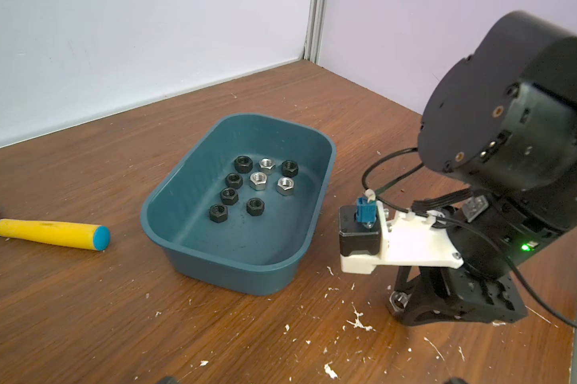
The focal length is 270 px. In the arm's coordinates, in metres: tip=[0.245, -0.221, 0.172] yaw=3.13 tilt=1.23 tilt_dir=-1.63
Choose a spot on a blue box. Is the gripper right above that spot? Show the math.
Blue box: at (214, 269)
Spot straight below the gripper: below the image
Error right in the image: about -0.071 m
Error up in the image: about 0.115 m
Image right, in the arm's axes = (cos(yaw), sin(yaw)) = (cos(3.13), sin(3.13)) = (-1.000, 0.012)
Image up, in the arm's axes = (-sin(yaw), cos(yaw)) = (-0.012, -1.000)
Move = error right * image right + error up * image up = -0.071 * (-1.000, 0.012) + 0.115 * (-0.012, -1.000) = (0.070, -0.116) m
New position = tip + move = (0.245, -0.221) + (0.070, -0.116) = (0.315, -0.337) m
Length of the move = sqrt(0.070^2 + (-0.116)^2) = 0.135 m
Lined up (within 0.02 m)? 0.135 >= 0.02, so no
